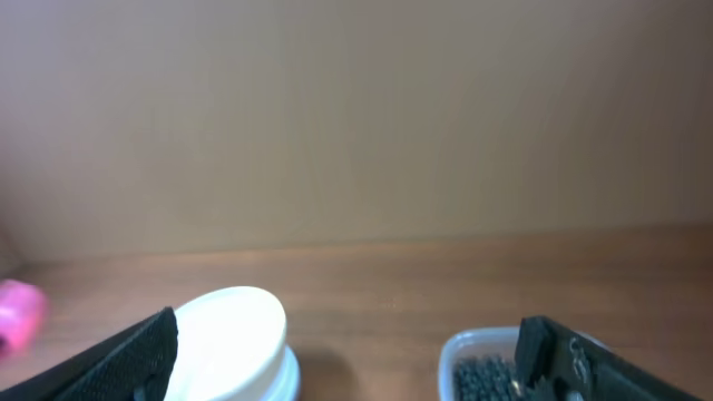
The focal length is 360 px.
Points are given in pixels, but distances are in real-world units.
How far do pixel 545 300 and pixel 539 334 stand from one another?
0.470 meters

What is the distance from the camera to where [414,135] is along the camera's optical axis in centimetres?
59.2

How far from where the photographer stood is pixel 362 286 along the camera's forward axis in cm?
58.5

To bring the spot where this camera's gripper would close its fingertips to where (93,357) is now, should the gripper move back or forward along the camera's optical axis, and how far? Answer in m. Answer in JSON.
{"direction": "back", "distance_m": 0.028}

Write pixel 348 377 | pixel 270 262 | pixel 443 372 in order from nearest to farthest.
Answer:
pixel 443 372
pixel 348 377
pixel 270 262

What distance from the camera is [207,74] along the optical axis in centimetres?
60.7

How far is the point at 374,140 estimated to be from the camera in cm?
60.9

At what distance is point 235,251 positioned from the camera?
762 millimetres

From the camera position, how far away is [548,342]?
0.084 m

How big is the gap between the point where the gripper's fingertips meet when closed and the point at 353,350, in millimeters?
414

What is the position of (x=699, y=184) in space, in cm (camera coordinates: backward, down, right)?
(-54.6, -2.4, 52.8)

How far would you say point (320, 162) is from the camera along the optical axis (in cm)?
64.7

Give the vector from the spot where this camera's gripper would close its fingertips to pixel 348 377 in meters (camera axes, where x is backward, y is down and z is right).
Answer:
(-0.345, 0.182, -0.005)

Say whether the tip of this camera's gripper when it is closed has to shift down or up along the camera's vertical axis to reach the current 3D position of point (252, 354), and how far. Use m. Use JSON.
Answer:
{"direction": "down", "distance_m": 0.127}

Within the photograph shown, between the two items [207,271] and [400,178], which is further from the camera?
[207,271]

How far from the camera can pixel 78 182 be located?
771 millimetres

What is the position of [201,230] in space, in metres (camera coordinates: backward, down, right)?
(-0.771, 0.065, -0.324)

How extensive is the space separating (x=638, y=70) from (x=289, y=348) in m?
0.598

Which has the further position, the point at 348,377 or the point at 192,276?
the point at 192,276

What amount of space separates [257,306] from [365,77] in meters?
0.371

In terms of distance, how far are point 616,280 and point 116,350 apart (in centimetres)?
60.4

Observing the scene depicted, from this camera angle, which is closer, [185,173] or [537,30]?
[537,30]

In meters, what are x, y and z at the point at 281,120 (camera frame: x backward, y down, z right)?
(-0.623, -0.136, -0.123)

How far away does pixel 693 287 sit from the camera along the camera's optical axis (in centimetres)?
46.6

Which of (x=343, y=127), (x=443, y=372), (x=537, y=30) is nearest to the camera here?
(x=443, y=372)

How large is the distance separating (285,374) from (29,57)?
0.727 m

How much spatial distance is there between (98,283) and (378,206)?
60.2 centimetres
